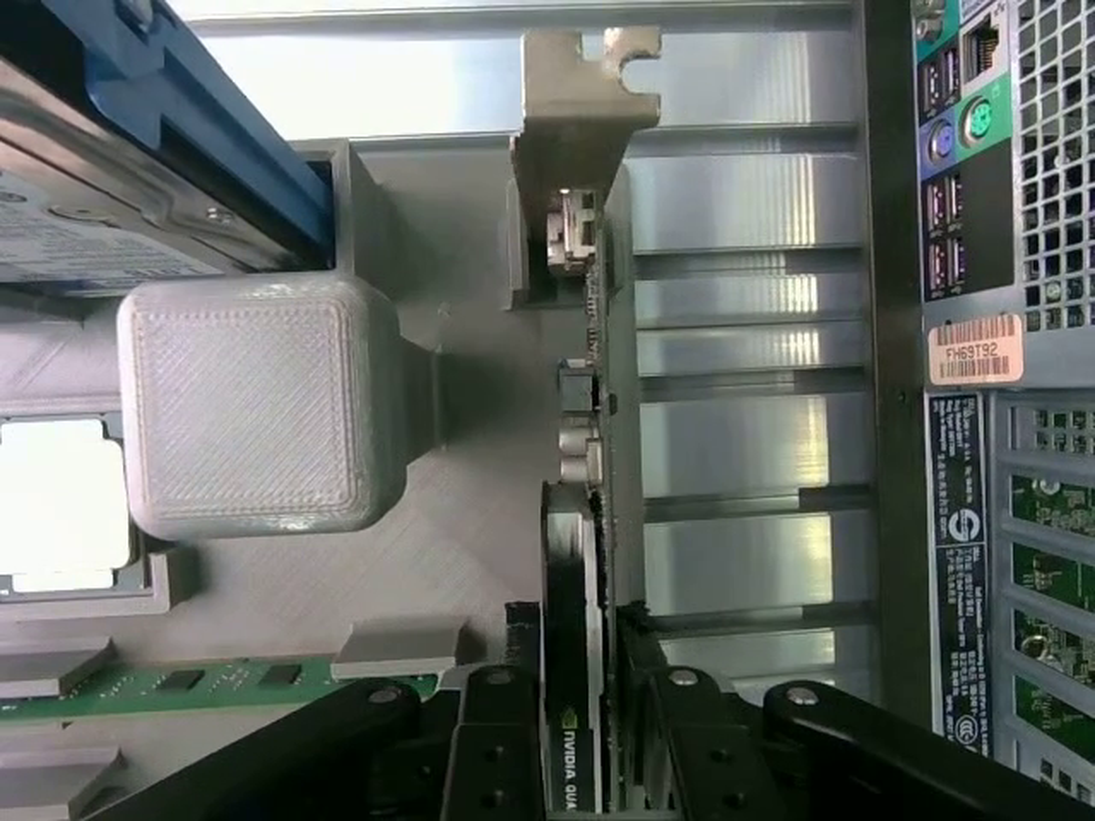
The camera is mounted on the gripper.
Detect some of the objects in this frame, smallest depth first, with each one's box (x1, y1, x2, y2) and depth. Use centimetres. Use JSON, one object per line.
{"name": "gray plastic block", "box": [118, 272, 407, 540], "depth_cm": 7.1}
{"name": "gray plastic block", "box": [0, 638, 113, 700], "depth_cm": 19.1}
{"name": "green memory module", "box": [0, 657, 436, 724], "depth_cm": 19.6}
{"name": "gray plastic block", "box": [332, 616, 476, 681], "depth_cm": 20.0}

